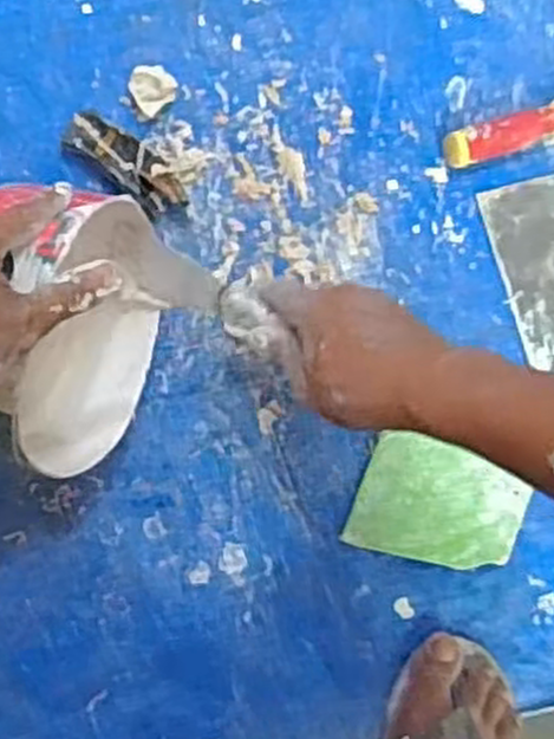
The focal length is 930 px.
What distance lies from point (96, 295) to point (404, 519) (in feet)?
1.080

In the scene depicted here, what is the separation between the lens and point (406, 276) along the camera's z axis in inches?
29.40

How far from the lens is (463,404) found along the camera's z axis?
0.511m

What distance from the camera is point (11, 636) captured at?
2.134ft

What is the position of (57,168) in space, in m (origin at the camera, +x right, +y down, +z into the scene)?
(-0.164, -0.149, 0.691)

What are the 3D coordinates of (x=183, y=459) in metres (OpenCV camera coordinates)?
(-0.070, 0.068, 0.692)

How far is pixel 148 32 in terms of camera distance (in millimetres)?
724

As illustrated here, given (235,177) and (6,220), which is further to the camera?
(235,177)

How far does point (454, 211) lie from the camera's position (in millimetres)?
766

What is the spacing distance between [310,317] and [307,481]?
0.584 feet

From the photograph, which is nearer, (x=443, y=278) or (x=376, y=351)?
(x=376, y=351)

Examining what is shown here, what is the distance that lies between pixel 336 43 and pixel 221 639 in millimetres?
462

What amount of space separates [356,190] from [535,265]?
0.500ft

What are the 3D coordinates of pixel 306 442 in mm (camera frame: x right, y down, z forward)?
(20, 57, 716)

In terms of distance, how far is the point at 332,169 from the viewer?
74.7 cm

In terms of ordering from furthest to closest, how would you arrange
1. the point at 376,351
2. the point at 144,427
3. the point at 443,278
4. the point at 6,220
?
the point at 443,278 > the point at 144,427 > the point at 376,351 > the point at 6,220

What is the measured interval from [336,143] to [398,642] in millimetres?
382

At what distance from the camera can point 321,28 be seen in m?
0.756

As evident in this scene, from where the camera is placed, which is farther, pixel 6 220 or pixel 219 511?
pixel 219 511

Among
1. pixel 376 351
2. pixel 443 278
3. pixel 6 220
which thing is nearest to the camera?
pixel 6 220

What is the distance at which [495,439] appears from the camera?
0.503m

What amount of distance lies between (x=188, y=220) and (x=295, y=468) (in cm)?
20.4

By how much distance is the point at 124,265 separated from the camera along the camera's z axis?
64.4 cm
